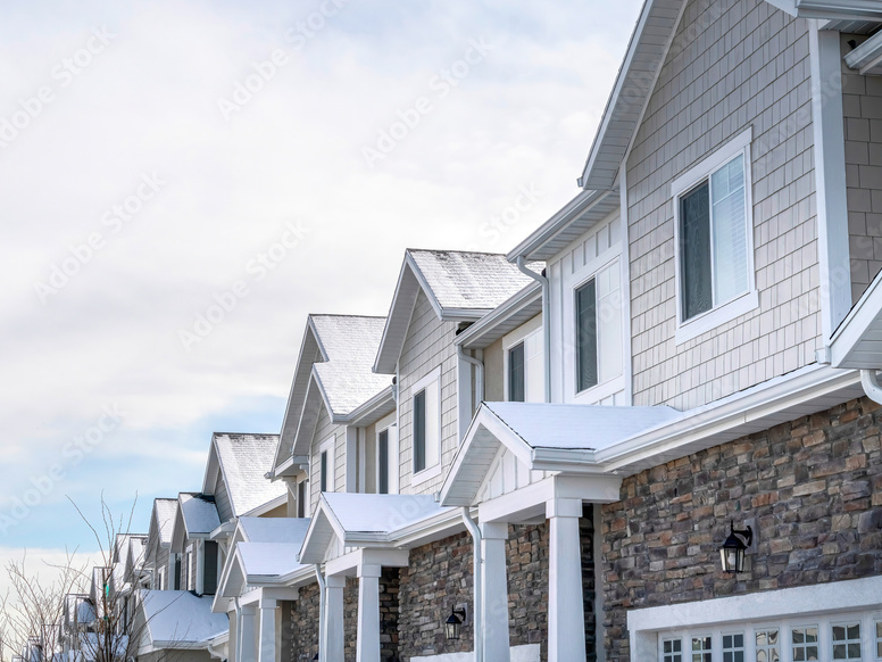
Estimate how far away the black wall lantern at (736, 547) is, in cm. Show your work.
Edge pixels: (746, 527), (732, 574)
Real size ≈ 36.3 cm
Size in pixels = sqrt((746 - 732)^2 + (574 - 527)^2) = 49 px
Focal length ≈ 1270 px
Distance from the camera = focal length * real size / size in pixels = 1270 * 36.3 / 49 = 940.8 cm
